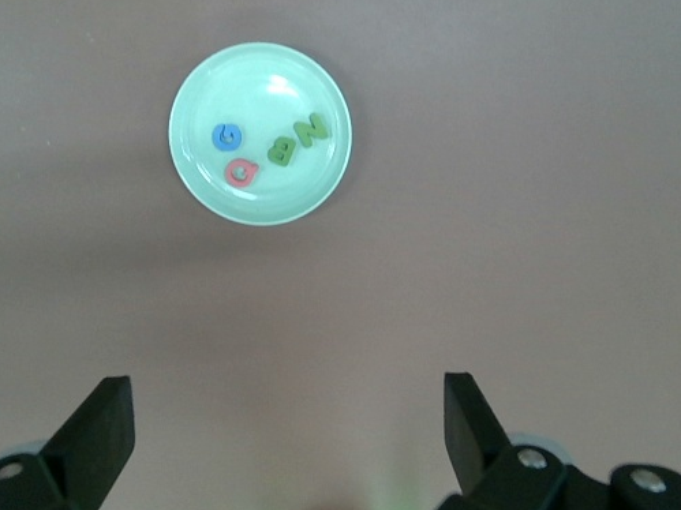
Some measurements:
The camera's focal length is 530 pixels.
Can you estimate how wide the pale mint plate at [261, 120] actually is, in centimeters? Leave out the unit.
19.8

